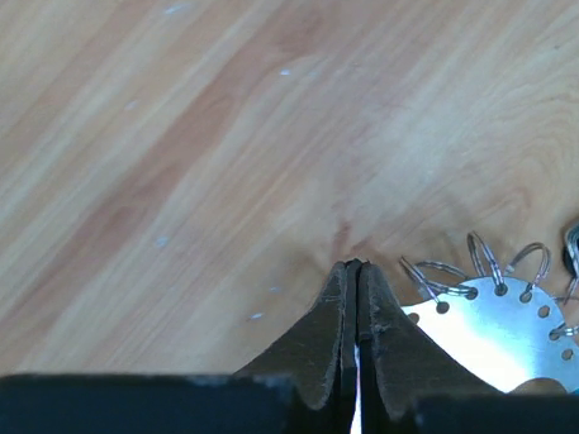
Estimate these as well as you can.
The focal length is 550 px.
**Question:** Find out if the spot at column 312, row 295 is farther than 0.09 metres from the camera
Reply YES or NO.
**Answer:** YES

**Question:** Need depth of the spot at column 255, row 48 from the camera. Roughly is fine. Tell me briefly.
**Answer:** 0.18 metres from the camera.

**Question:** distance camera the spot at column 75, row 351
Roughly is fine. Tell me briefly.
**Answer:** Approximately 0.19 metres.

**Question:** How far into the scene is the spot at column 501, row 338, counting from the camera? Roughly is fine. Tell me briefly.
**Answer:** The depth is 0.19 metres.

